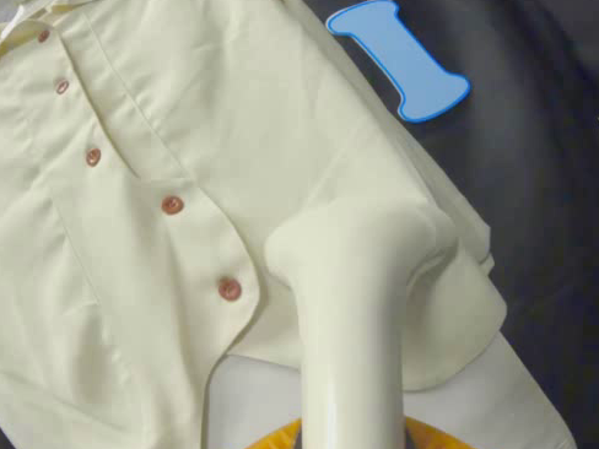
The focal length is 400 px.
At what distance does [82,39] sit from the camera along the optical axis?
299mm

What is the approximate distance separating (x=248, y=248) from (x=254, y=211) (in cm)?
2.7

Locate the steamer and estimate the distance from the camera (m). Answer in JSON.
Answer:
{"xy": [349, 334], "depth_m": 0.129}

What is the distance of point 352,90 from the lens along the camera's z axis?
0.864 feet

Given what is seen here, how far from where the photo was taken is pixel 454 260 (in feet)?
0.724

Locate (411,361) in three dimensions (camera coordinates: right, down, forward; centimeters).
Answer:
(6.3, 9.0, 21.2)

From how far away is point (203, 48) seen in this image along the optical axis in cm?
28.8

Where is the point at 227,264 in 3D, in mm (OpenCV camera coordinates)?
(-44, 27, 239)

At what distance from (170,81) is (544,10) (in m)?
0.814

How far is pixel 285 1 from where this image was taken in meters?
0.303

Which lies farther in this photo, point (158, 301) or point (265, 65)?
point (265, 65)

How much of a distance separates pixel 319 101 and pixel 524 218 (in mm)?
473

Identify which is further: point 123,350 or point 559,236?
point 559,236

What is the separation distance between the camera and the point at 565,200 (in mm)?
573

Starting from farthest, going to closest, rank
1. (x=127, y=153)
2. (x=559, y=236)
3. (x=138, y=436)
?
(x=559, y=236) > (x=127, y=153) > (x=138, y=436)

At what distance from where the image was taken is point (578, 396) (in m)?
0.541

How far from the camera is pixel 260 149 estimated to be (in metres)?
0.261

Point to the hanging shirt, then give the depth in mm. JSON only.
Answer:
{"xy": [114, 163], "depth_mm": 258}

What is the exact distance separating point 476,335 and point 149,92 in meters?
0.300
